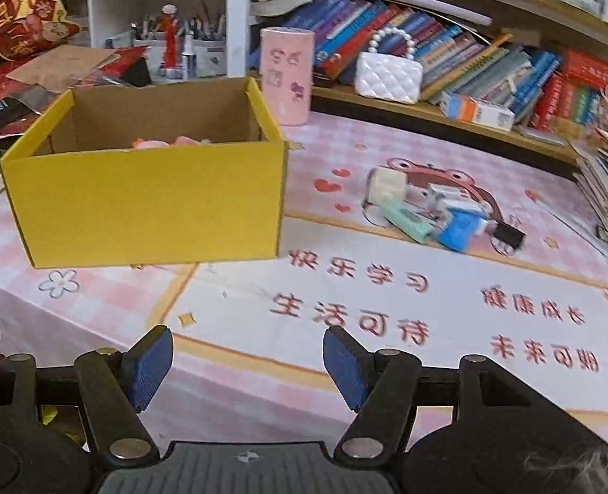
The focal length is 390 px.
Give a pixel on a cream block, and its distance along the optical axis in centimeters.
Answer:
[386,185], 46.3 centimeters

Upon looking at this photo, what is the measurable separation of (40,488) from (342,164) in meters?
0.543

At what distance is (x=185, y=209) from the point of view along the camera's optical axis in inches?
12.45

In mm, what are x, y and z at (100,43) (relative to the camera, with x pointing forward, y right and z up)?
(811, -499, 524)

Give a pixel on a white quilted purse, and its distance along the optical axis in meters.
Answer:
(388, 76), 0.683 meters

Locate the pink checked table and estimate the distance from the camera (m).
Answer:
(419, 301), 0.352 m

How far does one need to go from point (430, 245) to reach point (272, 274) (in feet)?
0.601

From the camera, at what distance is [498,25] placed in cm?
66.9

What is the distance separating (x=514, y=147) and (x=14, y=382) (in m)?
0.837

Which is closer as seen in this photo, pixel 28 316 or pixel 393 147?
pixel 28 316

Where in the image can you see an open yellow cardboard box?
(148, 205)

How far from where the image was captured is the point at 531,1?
1.855 ft

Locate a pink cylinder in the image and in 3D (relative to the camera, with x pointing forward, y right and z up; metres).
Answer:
(286, 73), at (0.596, -0.023, 0.279)

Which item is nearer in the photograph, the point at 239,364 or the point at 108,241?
the point at 239,364

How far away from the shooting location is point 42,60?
0.712 metres

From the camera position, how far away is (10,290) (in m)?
0.289

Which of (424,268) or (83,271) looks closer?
(83,271)

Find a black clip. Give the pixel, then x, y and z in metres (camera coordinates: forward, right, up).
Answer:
[507, 234], at (0.443, 0.253, 0.014)

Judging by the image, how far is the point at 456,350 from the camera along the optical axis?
310mm

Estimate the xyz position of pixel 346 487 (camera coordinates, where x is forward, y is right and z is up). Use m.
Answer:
(0.050, 0.007, -0.035)

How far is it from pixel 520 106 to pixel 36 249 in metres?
0.863

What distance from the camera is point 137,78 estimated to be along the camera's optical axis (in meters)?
0.753

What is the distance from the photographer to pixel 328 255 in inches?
15.28
